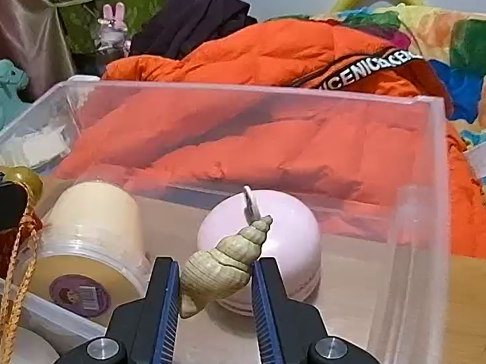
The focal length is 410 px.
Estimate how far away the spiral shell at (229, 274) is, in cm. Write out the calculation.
Actual size ≈ 1.6 cm
Opposite edges: (214, 246), (238, 291)
Size in pixels = √((238 − 214)² + (291 − 246)²) = 51 px
Distance = focal length × actual size / size in pixels = 410 × 1.6 / 51 = 12.9 cm
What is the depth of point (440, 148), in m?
0.15
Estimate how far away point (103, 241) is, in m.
0.17
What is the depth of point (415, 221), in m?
0.20
